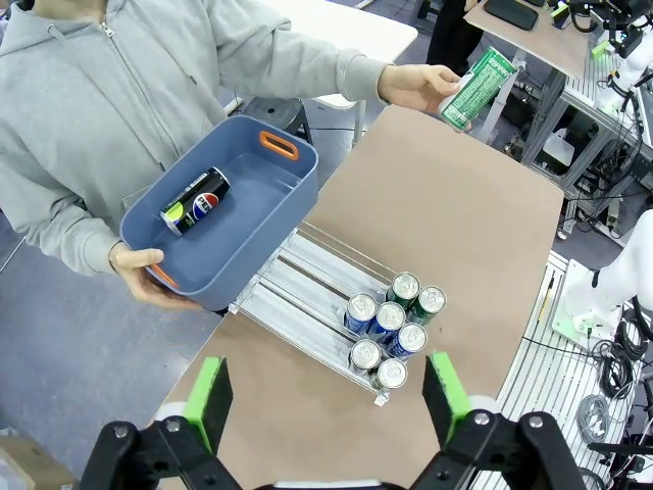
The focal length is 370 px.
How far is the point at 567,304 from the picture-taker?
897mm

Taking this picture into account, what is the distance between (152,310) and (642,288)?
6.243 feet

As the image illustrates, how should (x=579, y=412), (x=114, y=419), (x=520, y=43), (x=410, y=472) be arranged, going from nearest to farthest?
(x=410, y=472) → (x=579, y=412) → (x=520, y=43) → (x=114, y=419)

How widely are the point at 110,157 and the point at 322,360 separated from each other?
0.548 metres

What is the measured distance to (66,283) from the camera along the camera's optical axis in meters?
1.695

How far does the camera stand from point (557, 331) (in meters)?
0.875

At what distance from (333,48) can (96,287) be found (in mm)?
1767

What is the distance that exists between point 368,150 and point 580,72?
1161 mm

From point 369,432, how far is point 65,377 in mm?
1681

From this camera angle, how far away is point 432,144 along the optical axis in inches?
38.52

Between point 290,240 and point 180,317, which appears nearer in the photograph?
point 290,240

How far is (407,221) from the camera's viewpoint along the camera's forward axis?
2.861ft

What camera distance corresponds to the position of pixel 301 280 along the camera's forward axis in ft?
2.612

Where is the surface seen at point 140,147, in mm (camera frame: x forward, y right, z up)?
(534, -308, 164)

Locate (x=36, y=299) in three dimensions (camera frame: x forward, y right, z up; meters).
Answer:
(1.642, -1.697, -0.305)

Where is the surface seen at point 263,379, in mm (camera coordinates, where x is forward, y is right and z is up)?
(711, -131, -269)

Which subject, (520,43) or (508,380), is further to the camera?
(520,43)

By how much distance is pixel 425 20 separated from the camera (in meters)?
2.713

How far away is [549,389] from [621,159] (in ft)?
6.811

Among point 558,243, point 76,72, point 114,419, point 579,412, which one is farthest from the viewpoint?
point 558,243

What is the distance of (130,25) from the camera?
1.393 ft

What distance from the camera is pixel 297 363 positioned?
0.726 m

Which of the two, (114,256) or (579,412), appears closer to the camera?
(114,256)
